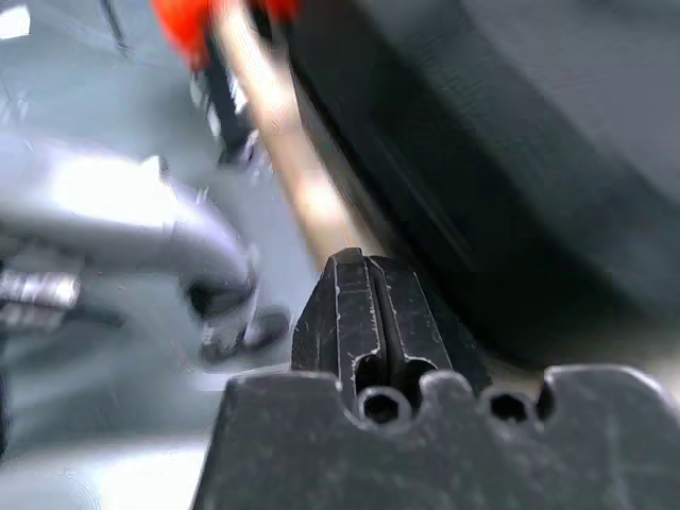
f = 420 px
How long would a straight line from point (588,418) to point (85,176) be? Use m.

Roughly 0.331 m.

Is point (532,361) located more distant from the camera compared to point (90,231)? Return a boolean.

False

As seen in the photo, which lies farther from the camera: point (281,413) or point (321,310)?

Point (321,310).

What's the camera-distance offset of point (85,176) beyond point (588,418)? Use m.

Roughly 0.250 m.

